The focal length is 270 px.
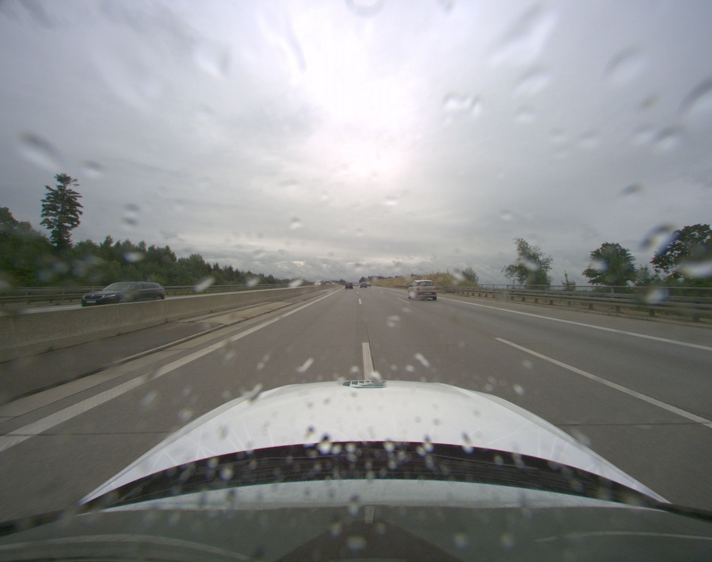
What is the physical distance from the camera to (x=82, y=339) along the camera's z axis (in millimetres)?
6660

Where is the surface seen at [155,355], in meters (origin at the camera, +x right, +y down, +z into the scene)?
(-4.59, 1.67, 5.94)

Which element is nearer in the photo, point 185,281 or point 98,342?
point 98,342

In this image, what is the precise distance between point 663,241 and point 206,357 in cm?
11972

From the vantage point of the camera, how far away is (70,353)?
19.5 ft

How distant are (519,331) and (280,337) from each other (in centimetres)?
699

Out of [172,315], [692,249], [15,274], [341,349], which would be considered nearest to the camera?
[341,349]

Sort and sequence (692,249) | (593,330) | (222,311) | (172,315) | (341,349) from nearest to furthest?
(341,349), (593,330), (172,315), (222,311), (692,249)

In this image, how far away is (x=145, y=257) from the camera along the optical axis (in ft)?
219

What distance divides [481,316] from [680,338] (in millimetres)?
5421

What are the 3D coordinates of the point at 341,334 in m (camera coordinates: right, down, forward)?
(-0.59, 1.60, 7.86)

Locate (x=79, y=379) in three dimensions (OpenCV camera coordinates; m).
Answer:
(-4.68, 1.64, 4.43)

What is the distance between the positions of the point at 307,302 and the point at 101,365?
16.2 m

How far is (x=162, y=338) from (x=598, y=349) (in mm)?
10795

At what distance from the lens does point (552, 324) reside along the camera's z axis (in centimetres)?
907

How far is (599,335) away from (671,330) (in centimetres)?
269

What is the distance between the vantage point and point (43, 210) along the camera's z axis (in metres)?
51.5

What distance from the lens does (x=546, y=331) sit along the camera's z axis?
26.2ft

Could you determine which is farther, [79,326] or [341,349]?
[79,326]

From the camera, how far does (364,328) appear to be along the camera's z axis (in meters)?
8.86

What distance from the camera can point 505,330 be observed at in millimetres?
8101

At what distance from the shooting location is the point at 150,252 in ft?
218

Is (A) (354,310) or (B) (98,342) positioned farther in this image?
(A) (354,310)
